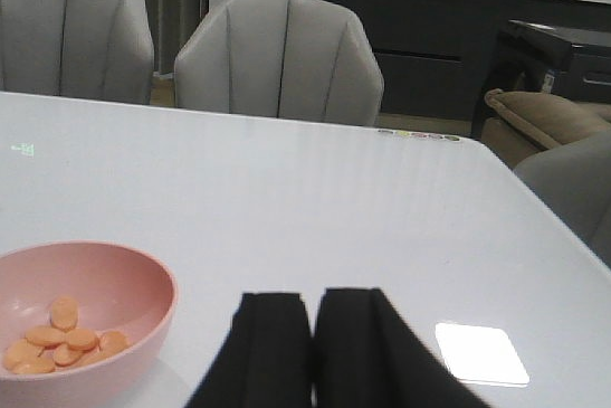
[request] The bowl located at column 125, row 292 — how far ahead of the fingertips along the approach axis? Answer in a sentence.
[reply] The along-axis distance from the fingertips to the bowl located at column 125, row 292 works out to 242 millimeters.
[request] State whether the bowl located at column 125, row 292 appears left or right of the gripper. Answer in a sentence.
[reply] Horizontally, the bowl located at column 125, row 292 is offset from the gripper to the left.
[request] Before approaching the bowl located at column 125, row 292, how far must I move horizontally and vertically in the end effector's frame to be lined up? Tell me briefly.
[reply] Go 128 millimeters to the left and 141 millimeters down.
